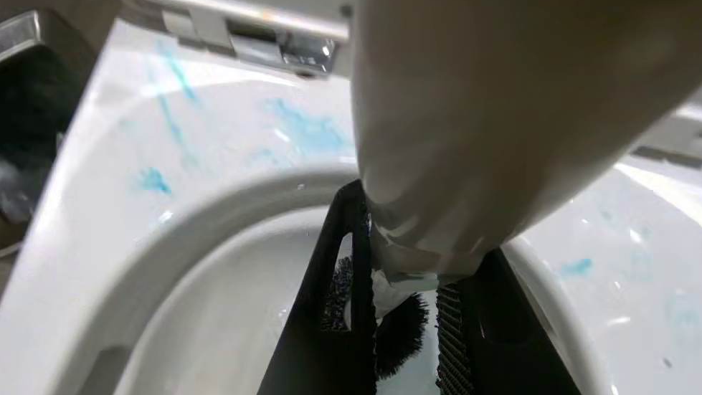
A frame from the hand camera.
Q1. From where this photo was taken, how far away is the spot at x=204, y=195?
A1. 24.7 centimeters

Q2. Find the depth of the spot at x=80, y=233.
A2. 24.2 centimeters

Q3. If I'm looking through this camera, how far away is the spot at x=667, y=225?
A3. 23.3 centimeters

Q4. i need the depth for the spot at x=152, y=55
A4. 27.5 centimeters

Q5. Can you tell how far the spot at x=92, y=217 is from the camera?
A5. 24.5 centimeters

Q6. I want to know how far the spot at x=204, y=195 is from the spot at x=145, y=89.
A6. 7.5 centimeters

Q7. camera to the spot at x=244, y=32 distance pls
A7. 24.9 centimeters

